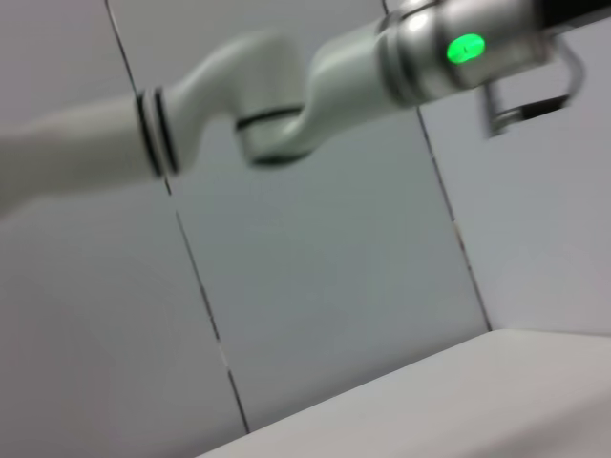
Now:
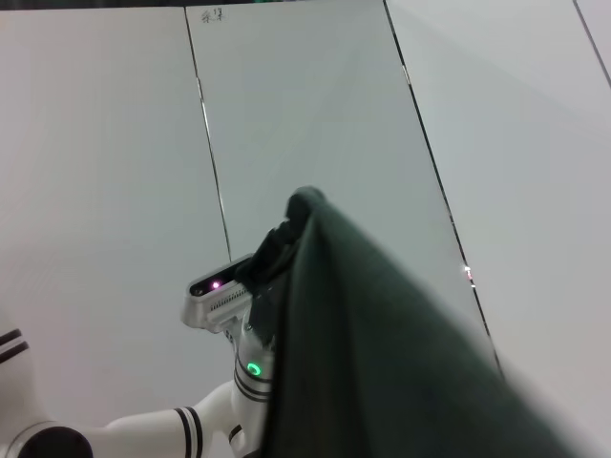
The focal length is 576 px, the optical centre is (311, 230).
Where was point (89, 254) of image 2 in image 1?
out of view
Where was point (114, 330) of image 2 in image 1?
out of view
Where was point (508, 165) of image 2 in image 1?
out of view
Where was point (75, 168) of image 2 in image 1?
out of view
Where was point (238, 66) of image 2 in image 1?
out of view
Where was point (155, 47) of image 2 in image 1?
out of view
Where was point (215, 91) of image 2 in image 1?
out of view
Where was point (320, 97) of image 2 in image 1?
out of view
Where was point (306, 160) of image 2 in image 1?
out of view
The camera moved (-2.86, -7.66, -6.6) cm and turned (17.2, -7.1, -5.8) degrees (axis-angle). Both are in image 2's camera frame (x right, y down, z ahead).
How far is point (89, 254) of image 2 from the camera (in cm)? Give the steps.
Same point in image 1: out of view, so can't triangulate
Depth by eye ~ 86.1 cm
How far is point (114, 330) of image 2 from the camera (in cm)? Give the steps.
Same point in image 1: out of view, so can't triangulate
Depth by eye ~ 82.9 cm
